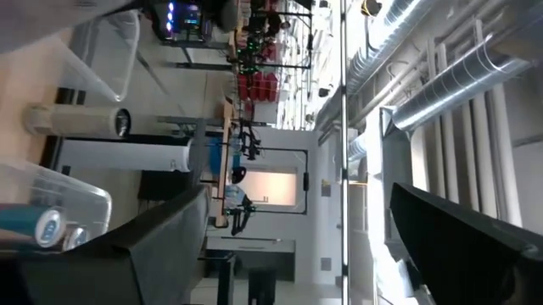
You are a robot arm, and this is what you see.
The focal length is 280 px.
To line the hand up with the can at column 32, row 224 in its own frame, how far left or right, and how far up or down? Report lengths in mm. 302 to the left / 146 down
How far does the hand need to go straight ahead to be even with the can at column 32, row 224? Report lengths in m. 0.184
